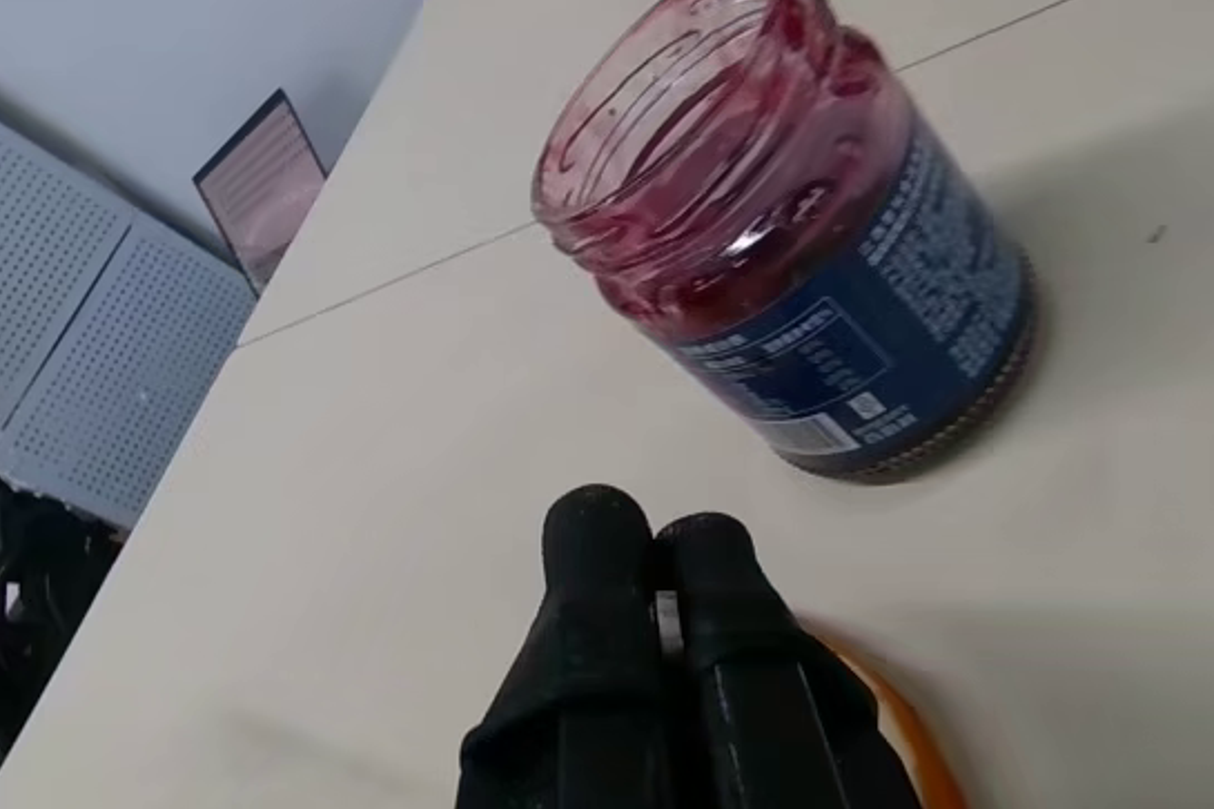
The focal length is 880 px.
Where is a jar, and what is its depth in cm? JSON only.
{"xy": [756, 192], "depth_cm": 12.1}
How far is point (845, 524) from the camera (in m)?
0.171
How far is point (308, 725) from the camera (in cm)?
29.0
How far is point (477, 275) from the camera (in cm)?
37.3
